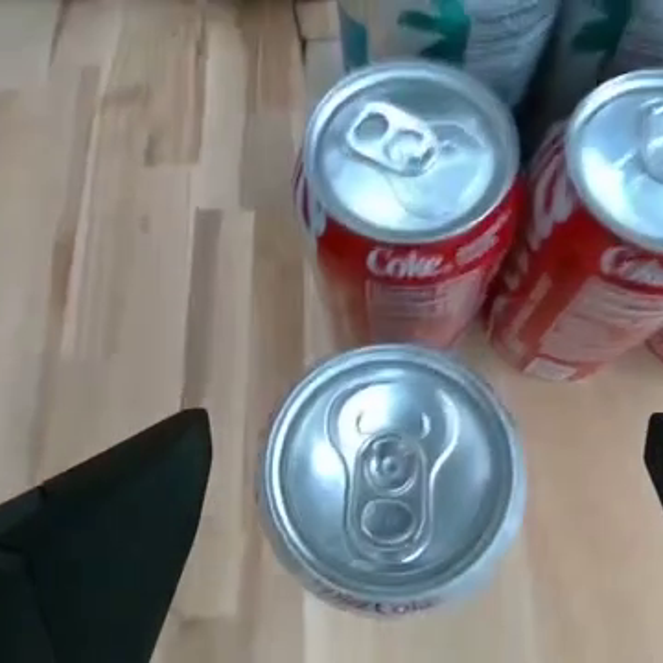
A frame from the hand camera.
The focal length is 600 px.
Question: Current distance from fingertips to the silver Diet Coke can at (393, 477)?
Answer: 2.5 cm

